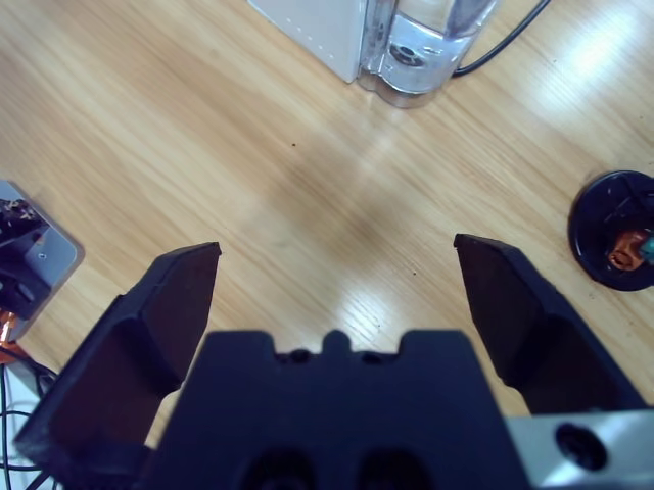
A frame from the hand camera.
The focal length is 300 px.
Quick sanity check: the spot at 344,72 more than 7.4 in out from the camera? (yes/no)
Yes.
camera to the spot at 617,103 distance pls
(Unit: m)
Around 0.281 m.
